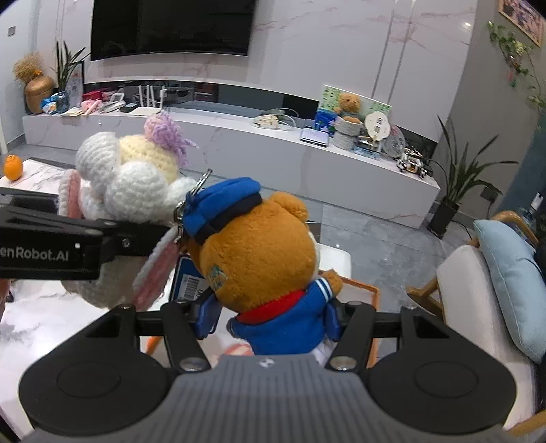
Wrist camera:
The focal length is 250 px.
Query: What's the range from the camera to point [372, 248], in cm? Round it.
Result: 117 centimetres
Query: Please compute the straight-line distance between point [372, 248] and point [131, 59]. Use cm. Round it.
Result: 190 centimetres
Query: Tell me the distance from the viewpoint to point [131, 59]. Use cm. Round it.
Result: 126 centimetres
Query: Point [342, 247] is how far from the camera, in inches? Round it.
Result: 45 inches
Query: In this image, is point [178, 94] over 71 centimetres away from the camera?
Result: yes
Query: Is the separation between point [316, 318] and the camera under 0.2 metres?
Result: yes
